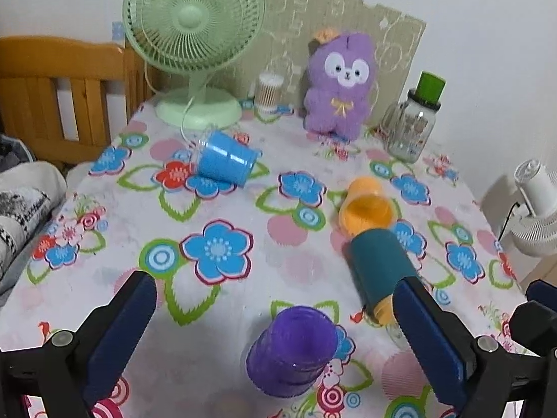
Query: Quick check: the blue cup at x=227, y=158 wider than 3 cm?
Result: Yes
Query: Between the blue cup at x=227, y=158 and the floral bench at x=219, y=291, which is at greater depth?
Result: The blue cup, I'd say.
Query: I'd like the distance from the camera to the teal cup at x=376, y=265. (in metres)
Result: The depth is 0.322 m.
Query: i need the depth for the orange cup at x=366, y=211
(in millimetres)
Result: I'd estimate 450 mm.
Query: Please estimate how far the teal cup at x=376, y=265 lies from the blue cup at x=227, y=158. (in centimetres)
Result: About 23.8 cm, straight-line.
